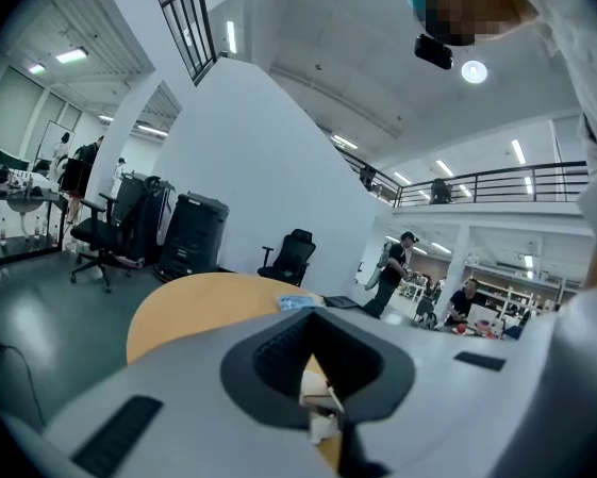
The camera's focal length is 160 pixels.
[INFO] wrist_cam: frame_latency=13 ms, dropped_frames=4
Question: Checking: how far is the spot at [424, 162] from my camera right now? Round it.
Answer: 4.6 m

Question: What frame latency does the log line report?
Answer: 13 ms

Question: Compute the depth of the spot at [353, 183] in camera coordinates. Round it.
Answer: 2.6 m

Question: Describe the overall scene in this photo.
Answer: A wide-angle, distorted view shows a large indoor workspace with high ceilings, white walls and an upper level edged by dark railings. Several people are around the room, along with black office chairs, tall black cases and cluttered tables. In the foreground, a dark gripper-like shape sits in front of a round, wood-coloured surface.

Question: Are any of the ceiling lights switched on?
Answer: Yes, several are lit.

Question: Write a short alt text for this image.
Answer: Fisheye view from a gripper camera in a bright, two-level workshop with people in the background.

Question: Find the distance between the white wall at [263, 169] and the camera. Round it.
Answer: 2.2 m

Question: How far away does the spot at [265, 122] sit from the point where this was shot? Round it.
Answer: 2.1 m

